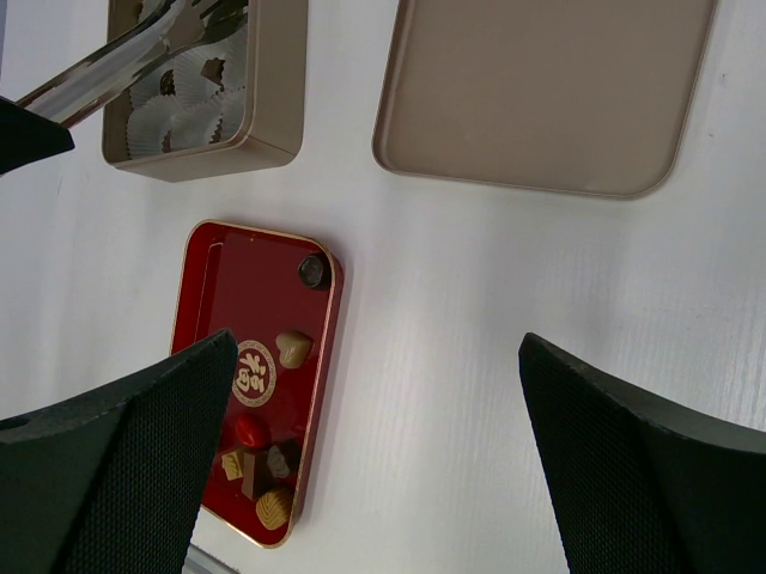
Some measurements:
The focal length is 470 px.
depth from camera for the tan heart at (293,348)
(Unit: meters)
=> I'd say 0.354 m.
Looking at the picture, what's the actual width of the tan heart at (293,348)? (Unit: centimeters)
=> I'd estimate 2.4 cm.
